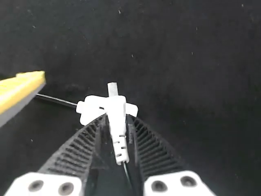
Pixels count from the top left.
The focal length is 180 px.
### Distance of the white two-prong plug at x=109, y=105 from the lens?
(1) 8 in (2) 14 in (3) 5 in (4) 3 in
(3) 5 in

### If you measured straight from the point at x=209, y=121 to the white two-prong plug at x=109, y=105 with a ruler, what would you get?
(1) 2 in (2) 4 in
(2) 4 in

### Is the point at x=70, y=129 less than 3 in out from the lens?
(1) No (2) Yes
(1) No

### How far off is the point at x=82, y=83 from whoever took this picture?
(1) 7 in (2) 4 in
(1) 7 in

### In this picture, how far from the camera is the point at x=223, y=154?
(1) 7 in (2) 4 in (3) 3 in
(1) 7 in

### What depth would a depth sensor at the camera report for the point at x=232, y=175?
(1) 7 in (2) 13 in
(1) 7 in

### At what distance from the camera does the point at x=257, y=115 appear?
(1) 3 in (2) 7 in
(2) 7 in

